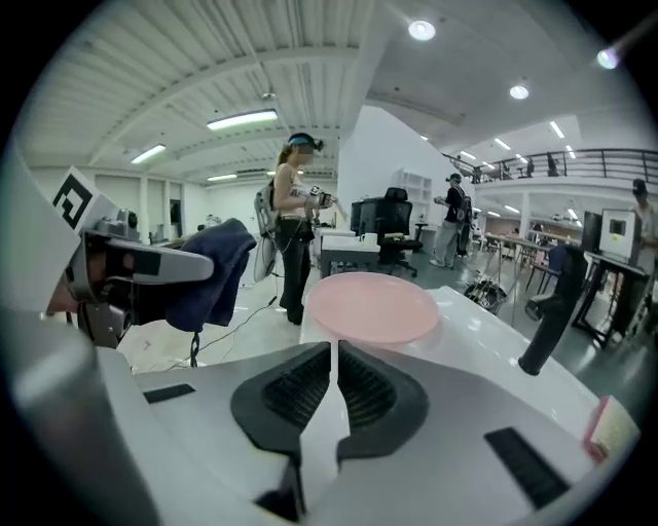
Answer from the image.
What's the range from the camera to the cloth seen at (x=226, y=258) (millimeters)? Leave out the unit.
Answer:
147
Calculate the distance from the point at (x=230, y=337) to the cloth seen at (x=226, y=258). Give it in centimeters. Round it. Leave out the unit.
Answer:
158
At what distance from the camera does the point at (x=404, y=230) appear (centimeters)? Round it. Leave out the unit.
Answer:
209
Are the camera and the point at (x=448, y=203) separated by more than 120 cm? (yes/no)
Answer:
yes
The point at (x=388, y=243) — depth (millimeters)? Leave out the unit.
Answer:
1819
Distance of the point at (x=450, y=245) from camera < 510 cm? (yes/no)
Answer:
yes
